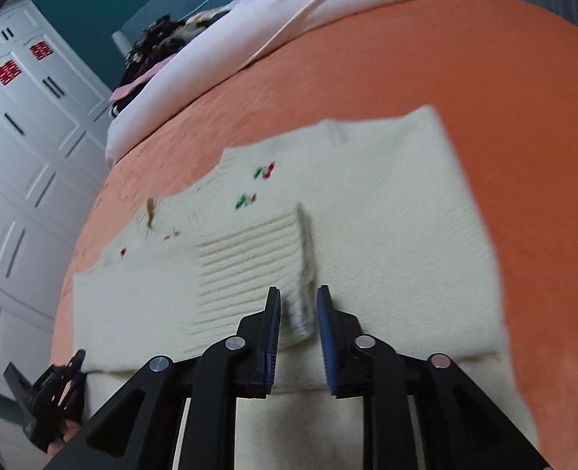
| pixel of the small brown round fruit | No small brown round fruit in this image |
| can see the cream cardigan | True |
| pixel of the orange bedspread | (477, 84) |
